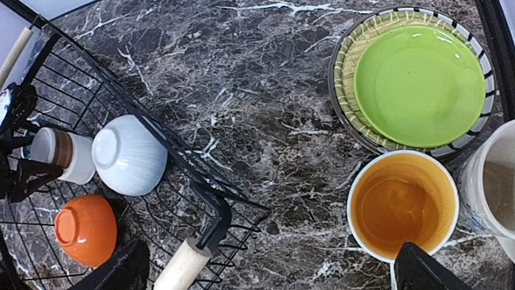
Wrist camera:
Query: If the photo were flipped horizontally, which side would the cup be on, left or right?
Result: left
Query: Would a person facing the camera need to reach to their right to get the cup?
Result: no
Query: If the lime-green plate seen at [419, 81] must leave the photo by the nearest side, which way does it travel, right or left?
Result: right
